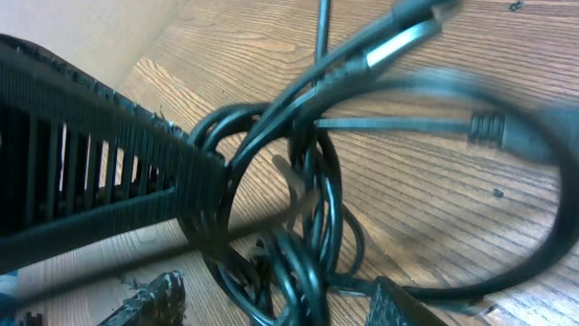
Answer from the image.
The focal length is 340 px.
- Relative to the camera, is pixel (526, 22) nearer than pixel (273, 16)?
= Yes
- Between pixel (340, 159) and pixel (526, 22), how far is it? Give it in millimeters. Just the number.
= 176
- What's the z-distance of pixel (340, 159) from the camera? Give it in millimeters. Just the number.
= 297
